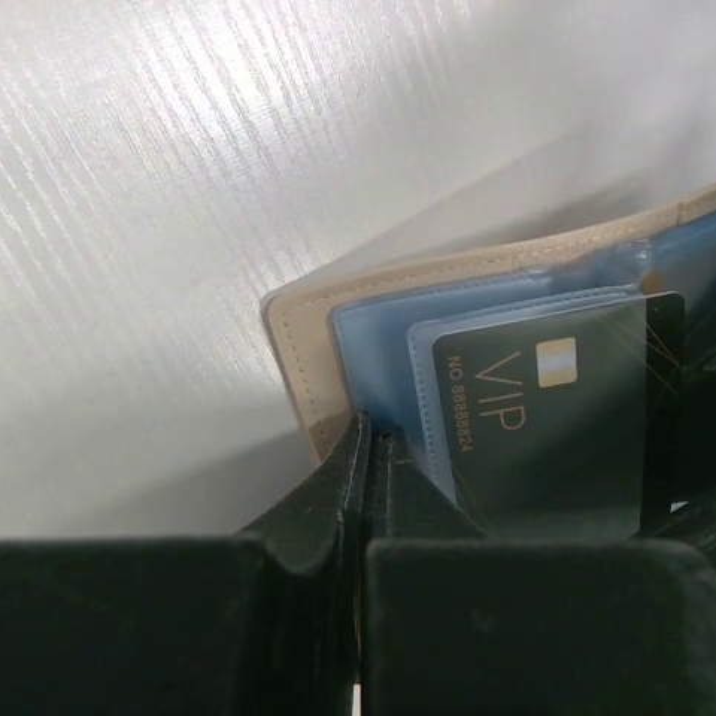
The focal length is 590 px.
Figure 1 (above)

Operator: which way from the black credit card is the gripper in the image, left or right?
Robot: left
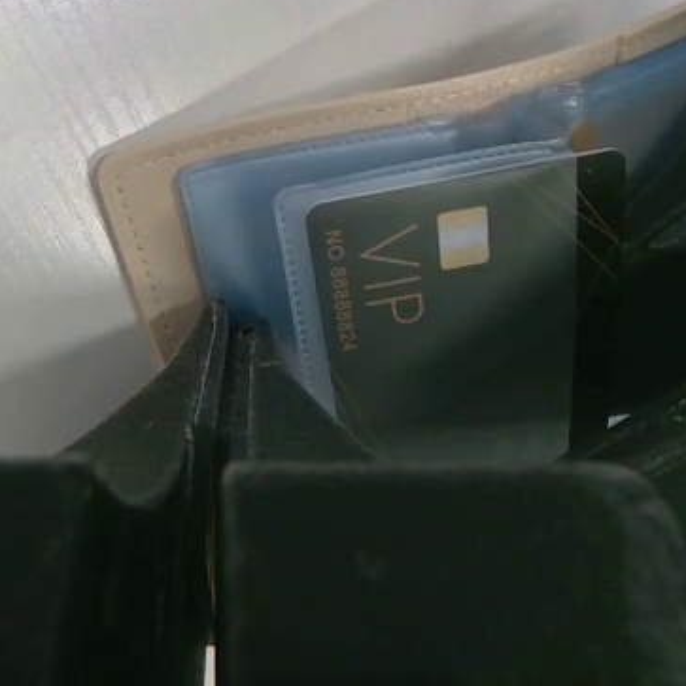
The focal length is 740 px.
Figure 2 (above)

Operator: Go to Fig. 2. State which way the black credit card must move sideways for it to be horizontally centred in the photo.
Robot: left
